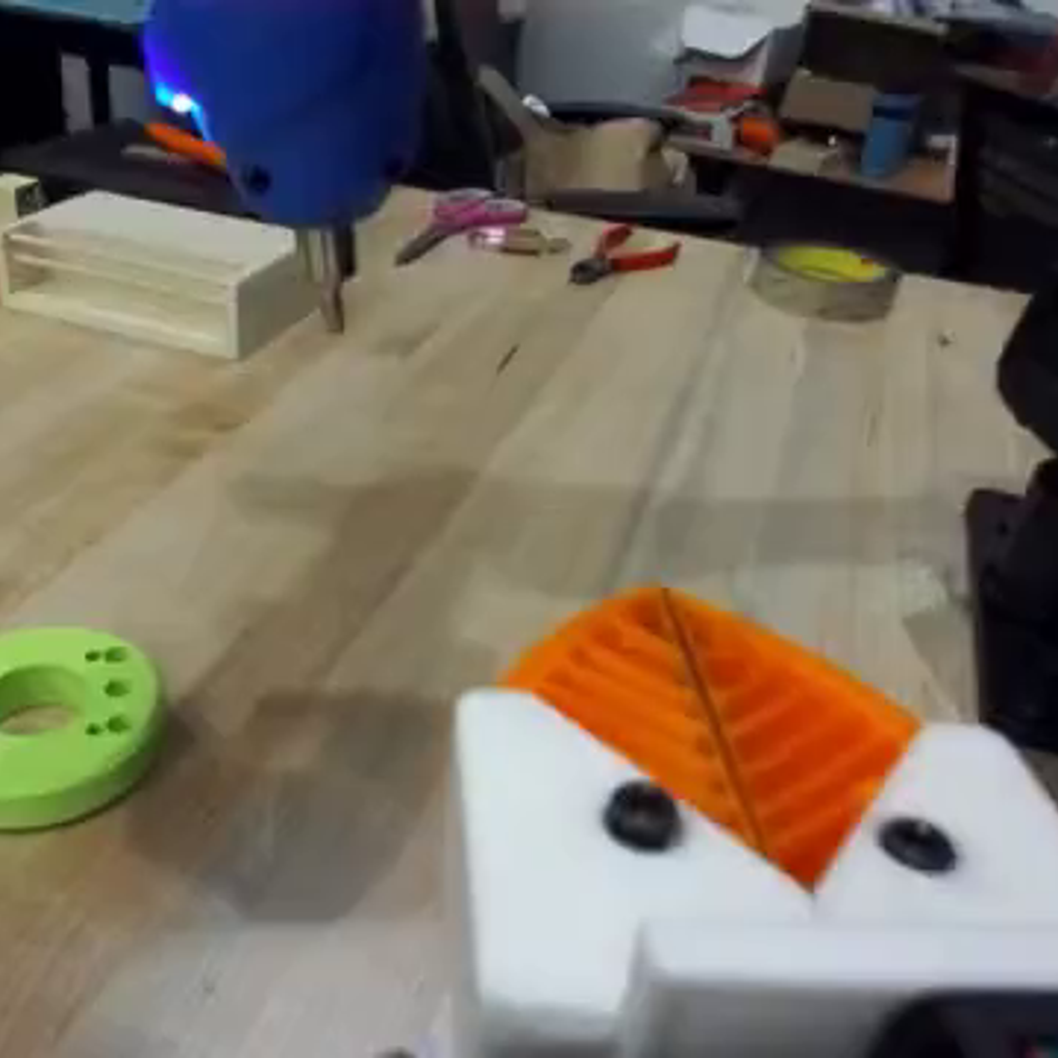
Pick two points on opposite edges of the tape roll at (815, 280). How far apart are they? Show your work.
True span ~ 10.4 cm
Opposite edges: (752, 270), (894, 294)
Span in the image = sqrt((894 - 752)**2 + (294 - 270)**2) = 144 px
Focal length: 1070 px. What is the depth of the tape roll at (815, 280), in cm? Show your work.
Depth = focal length * true span / span in the image = 1070 * 10.4 / 144 = 77.3 cm
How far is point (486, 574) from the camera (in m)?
0.490
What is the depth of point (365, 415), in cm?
61.7
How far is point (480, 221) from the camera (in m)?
0.927
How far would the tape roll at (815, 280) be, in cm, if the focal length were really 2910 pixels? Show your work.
Depth = focal length * true span / span in the image = 2910 * 10.4 / 144 = 210.2 cm
